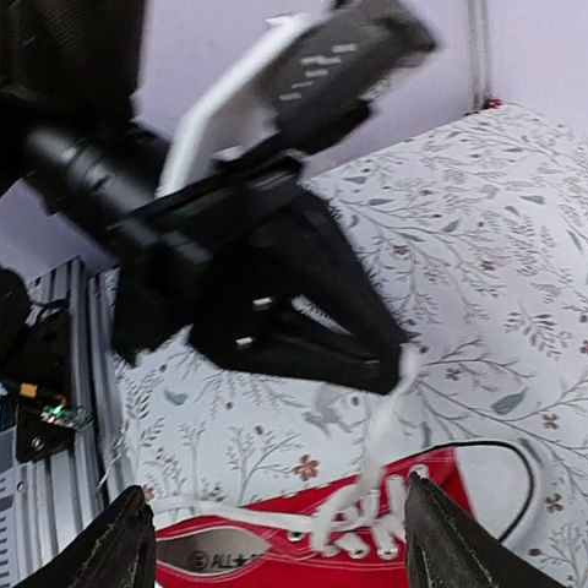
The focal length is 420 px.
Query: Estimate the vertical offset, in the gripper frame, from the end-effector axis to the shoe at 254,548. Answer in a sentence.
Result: The gripper's vertical error to the shoe at 254,548, expressed in its own frame, is 13 centimetres down.
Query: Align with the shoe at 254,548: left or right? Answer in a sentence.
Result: Relative to the gripper, the shoe at 254,548 is on the left.
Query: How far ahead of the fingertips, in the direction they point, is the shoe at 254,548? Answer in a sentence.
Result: The fingertips would draw level with the shoe at 254,548 after a forward move of 6 centimetres.
